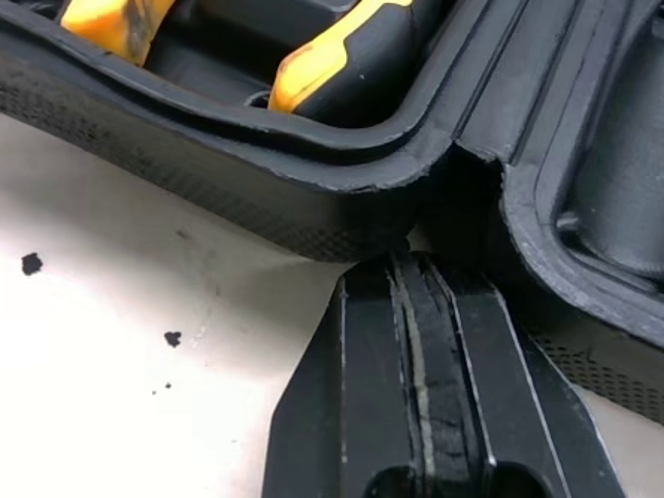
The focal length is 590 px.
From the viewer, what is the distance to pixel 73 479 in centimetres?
8.8

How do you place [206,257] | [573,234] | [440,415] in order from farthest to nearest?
[206,257]
[573,234]
[440,415]

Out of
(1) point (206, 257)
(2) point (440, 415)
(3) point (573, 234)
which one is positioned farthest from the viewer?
(1) point (206, 257)

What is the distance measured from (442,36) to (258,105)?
0.032m

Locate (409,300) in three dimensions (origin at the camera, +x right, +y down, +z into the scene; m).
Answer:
(0.010, 0.006, 0.072)

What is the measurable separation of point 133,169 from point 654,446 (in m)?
0.100

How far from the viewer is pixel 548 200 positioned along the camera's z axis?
0.238ft

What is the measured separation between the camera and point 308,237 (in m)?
0.094

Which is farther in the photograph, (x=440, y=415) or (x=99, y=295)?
(x=99, y=295)

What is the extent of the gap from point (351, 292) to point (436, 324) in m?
0.013

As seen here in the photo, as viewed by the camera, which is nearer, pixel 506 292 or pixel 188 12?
pixel 506 292

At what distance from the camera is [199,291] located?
3.95 inches

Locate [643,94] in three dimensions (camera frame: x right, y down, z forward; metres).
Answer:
(0.060, -0.030, 0.108)

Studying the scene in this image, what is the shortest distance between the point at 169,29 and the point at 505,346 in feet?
0.266

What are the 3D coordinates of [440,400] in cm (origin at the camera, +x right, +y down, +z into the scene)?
(1.1, 1.6, 6.0)

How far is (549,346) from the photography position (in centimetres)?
7.8

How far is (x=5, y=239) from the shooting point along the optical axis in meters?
0.105

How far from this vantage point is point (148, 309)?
0.325 ft

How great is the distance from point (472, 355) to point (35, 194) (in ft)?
0.278

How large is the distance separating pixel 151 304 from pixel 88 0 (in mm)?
47

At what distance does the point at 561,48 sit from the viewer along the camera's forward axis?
8.9 centimetres

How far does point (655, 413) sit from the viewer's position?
0.085 metres

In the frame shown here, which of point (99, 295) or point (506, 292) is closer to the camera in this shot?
point (506, 292)
